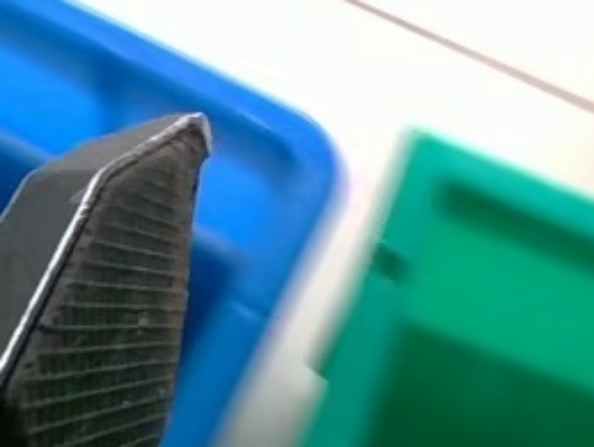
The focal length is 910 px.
Nearer to camera: the point at [92, 388], or the point at [381, 255]? -> point at [92, 388]
the point at [489, 44] or the point at [113, 367] nearer to camera -> point at [113, 367]
Would you say the point at [106, 367] sits under 4.8 cm away from the camera? Answer yes or no. -> no
Tell me: the point at [374, 21] or the point at [131, 273], which is nearer the camera? -> point at [131, 273]
